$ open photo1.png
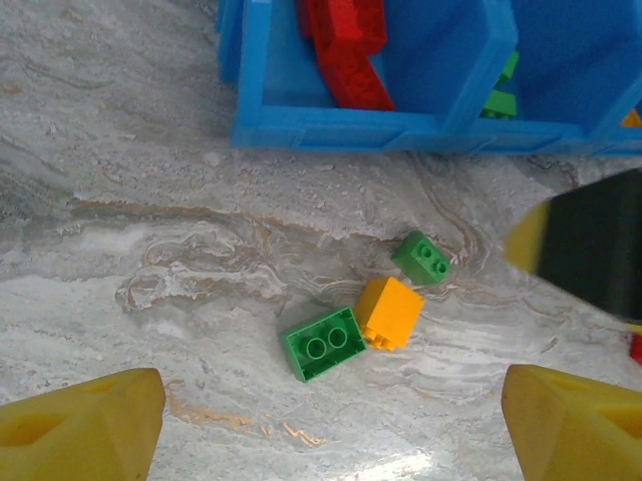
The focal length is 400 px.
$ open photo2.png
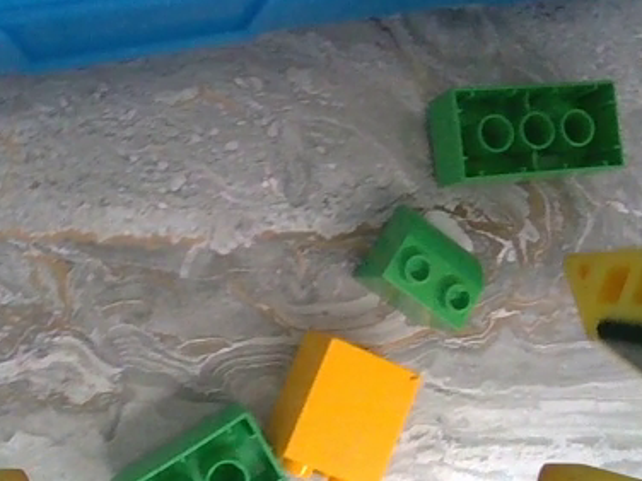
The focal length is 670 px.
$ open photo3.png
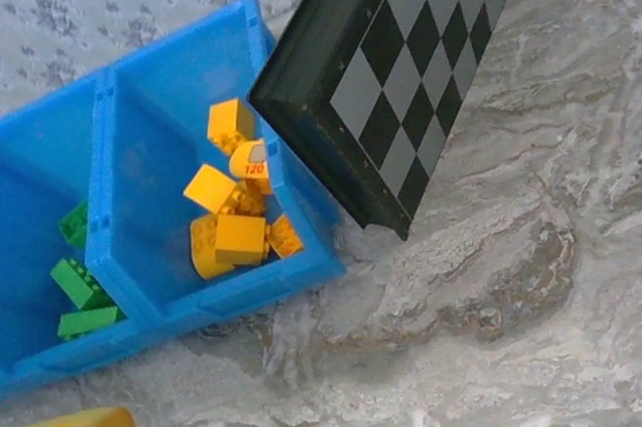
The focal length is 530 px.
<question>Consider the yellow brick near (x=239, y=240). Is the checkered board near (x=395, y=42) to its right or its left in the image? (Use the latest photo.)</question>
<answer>right</answer>
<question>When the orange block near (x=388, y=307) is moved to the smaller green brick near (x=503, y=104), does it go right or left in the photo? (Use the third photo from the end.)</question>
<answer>right</answer>
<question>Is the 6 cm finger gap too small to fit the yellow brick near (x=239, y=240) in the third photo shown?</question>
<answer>no</answer>
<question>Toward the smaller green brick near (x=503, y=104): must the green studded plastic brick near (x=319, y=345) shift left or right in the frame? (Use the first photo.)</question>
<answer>right</answer>
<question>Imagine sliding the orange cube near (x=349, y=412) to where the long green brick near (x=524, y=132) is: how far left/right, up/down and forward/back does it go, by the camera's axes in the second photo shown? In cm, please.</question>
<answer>right: 6.8; up: 9.1; forward: 3.8</answer>
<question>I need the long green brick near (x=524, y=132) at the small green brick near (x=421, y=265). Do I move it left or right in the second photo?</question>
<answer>left</answer>
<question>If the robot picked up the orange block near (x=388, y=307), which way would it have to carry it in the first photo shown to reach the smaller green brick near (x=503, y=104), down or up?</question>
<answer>up</answer>
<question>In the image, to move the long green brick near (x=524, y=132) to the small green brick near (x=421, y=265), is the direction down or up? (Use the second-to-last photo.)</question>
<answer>down</answer>
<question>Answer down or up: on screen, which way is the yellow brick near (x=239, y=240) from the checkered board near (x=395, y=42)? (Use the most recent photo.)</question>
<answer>down</answer>
